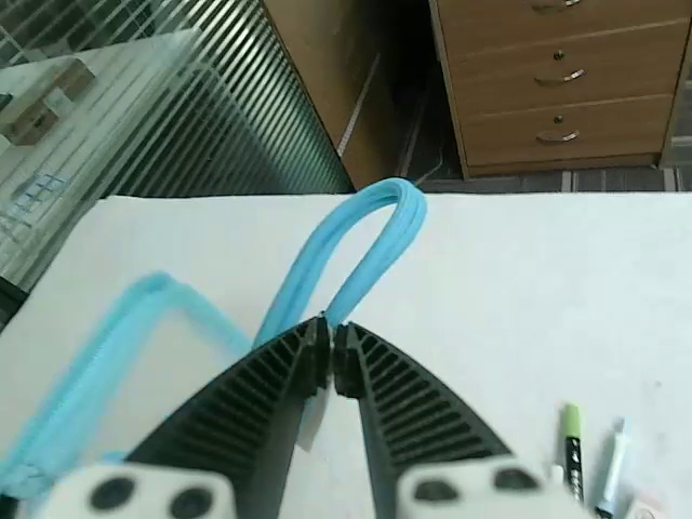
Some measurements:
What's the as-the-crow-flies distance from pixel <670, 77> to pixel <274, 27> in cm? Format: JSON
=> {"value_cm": 98.5}
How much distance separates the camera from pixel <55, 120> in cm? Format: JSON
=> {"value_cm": 75.0}
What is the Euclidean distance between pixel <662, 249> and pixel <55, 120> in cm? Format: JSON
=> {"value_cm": 82.2}
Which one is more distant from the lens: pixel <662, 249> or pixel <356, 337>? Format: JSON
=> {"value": "pixel <662, 249>"}
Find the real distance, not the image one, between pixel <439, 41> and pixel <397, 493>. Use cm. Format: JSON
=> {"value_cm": 133.8}
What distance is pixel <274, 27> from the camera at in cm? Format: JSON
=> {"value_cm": 119.9}
